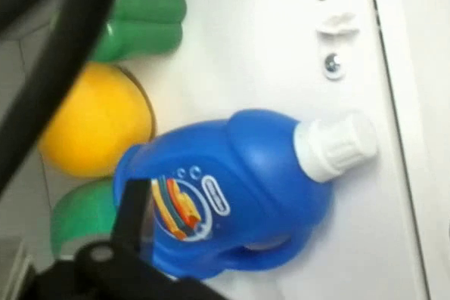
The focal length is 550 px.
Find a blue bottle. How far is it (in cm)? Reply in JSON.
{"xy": [241, 170], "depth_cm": 21.8}
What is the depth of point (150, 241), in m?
0.145
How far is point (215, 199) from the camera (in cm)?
22.6
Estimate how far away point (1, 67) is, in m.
0.397
